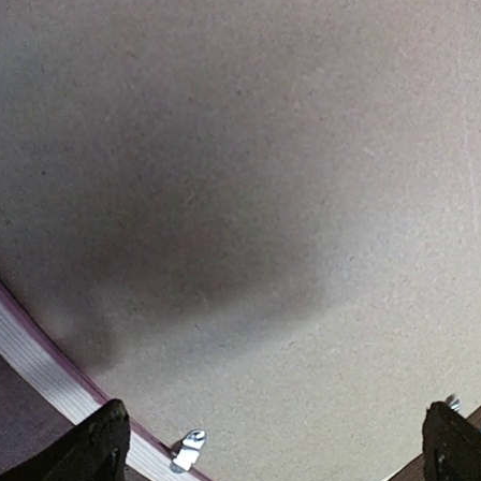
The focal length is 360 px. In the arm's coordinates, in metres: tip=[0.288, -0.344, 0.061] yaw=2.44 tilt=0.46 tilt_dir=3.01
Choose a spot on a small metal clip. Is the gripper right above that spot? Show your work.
Small metal clip: pixel (186, 449)
Going straight down, the gripper lands at: (242, 373)
Offset right in the picture ≈ -0.023 m
Offset up in the picture ≈ -0.034 m
Picture right, in the arm's axes = (cos(yaw), sin(yaw)) = (cos(2.44), sin(2.44)) = (-0.764, 0.645)
Picture up, in the arm's axes = (-sin(yaw), cos(yaw)) = (-0.645, -0.764)
Move = offset right * picture right + offset up * picture up = -0.023 * (-0.764, 0.645) + (-0.034) * (-0.645, -0.764) = (0.040, 0.011) m
New position = tip + move = (0.288, -0.344) + (0.040, 0.011) = (0.328, -0.333) m
Distance to move = sqrt(0.040^2 + 0.011^2) = 0.041 m
Lined up (within 0.02 m)? 0.041 >= 0.02, so no
